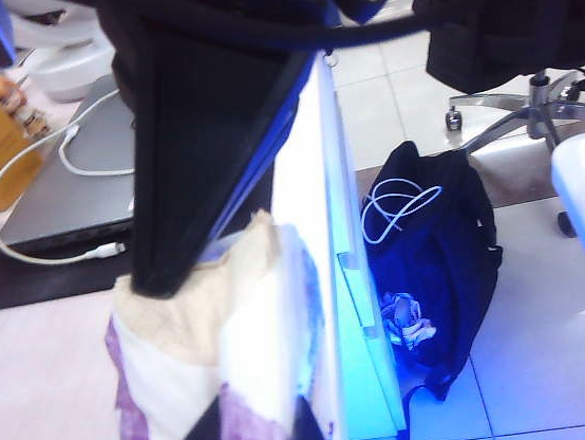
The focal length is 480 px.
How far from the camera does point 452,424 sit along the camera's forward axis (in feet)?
2.989

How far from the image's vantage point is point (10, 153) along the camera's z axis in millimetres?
534

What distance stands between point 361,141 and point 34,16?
122.1 cm

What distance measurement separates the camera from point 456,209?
845mm

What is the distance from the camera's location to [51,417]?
1.021 ft

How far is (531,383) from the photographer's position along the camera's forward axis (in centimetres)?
92.7

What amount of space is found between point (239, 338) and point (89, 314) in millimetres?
312

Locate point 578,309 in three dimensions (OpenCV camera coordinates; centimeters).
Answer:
(61.0, 19.1, 101.2)

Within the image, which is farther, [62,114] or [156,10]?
[62,114]

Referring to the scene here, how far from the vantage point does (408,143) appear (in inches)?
39.00

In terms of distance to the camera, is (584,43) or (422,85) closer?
(584,43)

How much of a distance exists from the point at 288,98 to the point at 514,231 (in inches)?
48.31

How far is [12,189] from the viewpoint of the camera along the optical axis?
1.741 feet

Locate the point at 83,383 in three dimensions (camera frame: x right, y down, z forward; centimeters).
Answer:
(-13.7, 10.8, 32.3)

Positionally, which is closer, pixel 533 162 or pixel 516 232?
pixel 516 232

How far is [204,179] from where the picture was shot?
11.9 cm

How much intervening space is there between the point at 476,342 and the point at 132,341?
40.64 inches
